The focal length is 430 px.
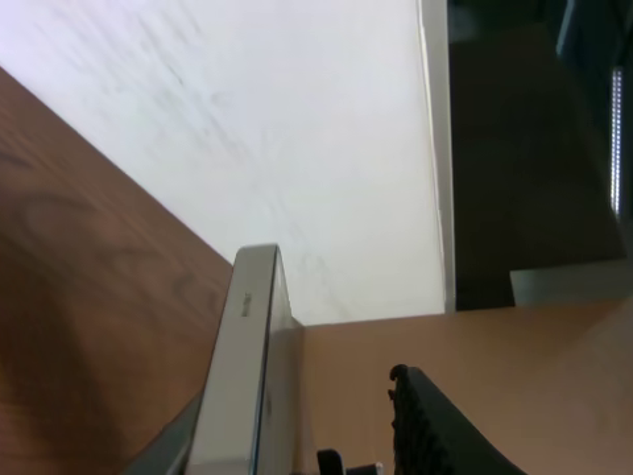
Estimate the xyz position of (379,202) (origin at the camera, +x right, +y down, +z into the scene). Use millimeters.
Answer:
(85, -47, 575)

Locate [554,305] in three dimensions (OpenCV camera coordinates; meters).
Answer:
(0.525, 0.150, 0.919)

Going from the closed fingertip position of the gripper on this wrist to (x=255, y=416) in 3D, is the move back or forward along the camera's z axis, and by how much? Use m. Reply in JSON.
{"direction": "back", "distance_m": 0.029}

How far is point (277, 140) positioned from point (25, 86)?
235 millimetres

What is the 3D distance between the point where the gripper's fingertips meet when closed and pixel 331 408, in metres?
0.938

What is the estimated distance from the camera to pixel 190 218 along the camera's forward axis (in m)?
0.612

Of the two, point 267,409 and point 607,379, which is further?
point 607,379

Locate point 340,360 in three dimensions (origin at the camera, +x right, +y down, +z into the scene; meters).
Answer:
(0.059, 0.293, 1.017)

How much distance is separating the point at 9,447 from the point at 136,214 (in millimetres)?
267

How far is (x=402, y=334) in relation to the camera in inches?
39.37

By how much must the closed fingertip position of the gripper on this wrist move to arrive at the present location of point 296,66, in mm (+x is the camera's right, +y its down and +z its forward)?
(-21, -183, 281)

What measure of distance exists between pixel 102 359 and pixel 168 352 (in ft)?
0.365

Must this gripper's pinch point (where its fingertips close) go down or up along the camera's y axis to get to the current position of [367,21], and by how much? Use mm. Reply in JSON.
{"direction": "up", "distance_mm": 204}

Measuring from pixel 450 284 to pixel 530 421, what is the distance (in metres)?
0.311

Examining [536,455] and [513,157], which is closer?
[513,157]

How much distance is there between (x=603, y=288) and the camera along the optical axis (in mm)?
905

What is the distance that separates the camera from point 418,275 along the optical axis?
2.625 ft

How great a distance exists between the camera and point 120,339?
0.472 meters

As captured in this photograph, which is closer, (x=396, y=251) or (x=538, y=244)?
(x=396, y=251)

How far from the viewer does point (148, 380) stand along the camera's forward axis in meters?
0.507

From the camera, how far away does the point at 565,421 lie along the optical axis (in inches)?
31.66

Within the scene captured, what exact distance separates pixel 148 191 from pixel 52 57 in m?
0.206

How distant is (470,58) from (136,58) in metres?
0.325

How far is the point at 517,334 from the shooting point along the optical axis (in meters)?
0.913

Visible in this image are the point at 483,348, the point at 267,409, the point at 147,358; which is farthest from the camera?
the point at 483,348

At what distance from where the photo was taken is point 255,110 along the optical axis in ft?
1.391

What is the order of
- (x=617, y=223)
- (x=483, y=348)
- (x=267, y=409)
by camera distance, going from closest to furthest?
(x=267, y=409) → (x=617, y=223) → (x=483, y=348)
